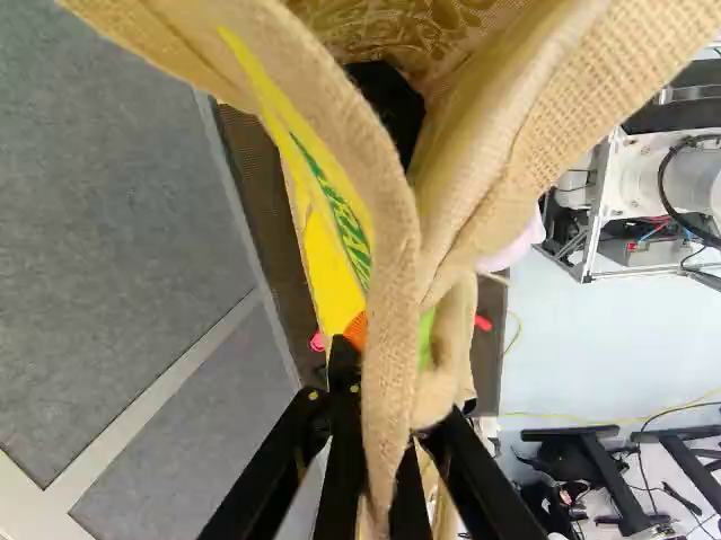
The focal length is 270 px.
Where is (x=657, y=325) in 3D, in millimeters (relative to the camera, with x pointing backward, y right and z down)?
(-1322, 1572, 292)

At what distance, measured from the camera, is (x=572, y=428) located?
1658mm

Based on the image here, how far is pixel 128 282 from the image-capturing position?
40.1 cm

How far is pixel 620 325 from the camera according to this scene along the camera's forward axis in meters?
1.352

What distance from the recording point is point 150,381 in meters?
0.415

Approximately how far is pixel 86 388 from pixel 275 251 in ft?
1.491

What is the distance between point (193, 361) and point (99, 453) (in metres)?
0.179

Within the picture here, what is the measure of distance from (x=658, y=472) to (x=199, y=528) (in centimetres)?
272.7

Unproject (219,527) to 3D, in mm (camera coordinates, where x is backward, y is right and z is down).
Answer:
(-77, -42, 76)

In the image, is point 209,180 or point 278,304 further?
point 278,304

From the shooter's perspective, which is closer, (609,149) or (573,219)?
(609,149)

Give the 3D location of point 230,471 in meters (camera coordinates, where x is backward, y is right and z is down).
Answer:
(-0.565, -0.276, 0.430)

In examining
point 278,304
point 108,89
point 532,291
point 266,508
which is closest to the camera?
point 266,508

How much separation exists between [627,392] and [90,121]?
246.6 cm

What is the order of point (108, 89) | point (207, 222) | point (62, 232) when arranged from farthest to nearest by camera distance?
point (207, 222) > point (108, 89) > point (62, 232)

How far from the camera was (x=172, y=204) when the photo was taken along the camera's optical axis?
49.3cm

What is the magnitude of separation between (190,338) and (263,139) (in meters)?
0.440

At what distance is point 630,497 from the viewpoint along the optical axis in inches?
49.37

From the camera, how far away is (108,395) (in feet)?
1.167

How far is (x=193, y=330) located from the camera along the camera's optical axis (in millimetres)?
507

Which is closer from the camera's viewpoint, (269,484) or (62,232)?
(269,484)

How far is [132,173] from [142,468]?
1.440ft

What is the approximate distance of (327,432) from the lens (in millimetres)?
122
